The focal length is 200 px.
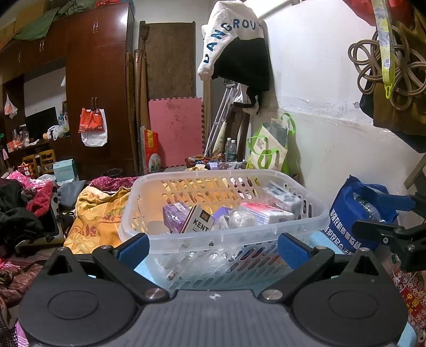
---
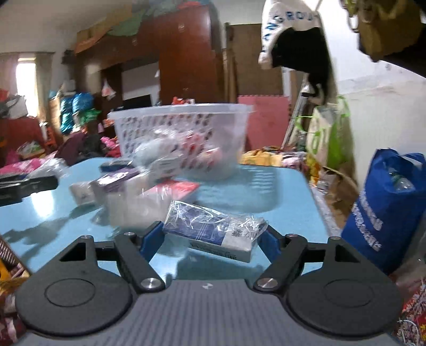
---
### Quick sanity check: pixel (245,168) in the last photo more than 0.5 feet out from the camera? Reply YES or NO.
YES

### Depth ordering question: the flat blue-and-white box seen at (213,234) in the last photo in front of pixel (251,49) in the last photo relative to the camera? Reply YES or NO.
YES

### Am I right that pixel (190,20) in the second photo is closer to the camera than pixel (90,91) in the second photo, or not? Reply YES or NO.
YES

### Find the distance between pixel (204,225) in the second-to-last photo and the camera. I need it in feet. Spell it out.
One foot

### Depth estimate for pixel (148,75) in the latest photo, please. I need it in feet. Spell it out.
Nine feet

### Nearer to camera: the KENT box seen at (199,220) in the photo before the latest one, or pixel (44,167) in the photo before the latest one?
The KENT box seen at (199,220) in the photo before the latest one

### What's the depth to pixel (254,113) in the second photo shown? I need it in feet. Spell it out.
Nine feet

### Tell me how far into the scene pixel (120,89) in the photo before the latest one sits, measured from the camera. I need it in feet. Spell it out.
Six feet

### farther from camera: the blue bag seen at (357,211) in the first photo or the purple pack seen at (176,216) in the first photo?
The blue bag

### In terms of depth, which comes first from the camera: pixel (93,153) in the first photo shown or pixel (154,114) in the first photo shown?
Pixel (93,153) in the first photo shown

